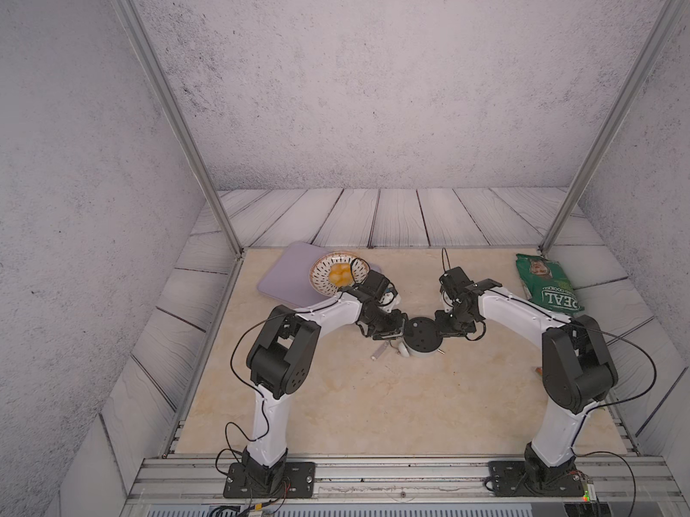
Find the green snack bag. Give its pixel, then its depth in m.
(548, 285), 1.060 m
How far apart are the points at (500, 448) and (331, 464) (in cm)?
41.1
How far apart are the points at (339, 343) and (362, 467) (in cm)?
33.3
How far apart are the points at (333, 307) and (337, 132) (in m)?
0.56
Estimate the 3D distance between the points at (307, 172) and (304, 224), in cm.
21.7
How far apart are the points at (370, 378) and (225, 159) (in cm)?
78.5
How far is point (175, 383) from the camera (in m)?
0.89
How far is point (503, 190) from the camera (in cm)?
108.5
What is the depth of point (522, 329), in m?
0.58
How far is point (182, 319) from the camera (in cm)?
92.5
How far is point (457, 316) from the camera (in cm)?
78.9
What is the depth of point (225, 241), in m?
1.21
